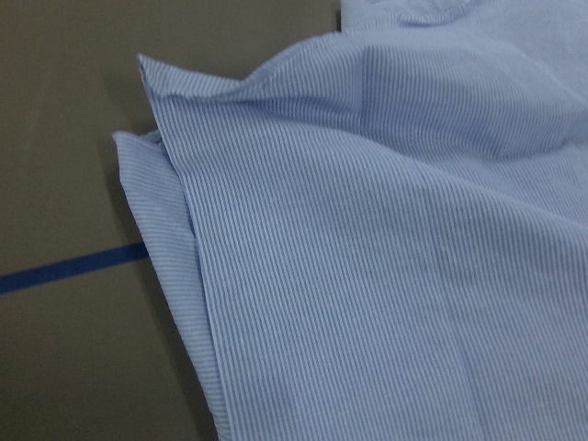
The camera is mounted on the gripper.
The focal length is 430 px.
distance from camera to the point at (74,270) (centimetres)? 20 cm.
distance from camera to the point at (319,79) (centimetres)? 22 cm.
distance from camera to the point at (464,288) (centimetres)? 22 cm.
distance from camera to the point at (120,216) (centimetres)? 21 cm.
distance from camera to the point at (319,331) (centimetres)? 20 cm.
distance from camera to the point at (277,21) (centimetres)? 26 cm.
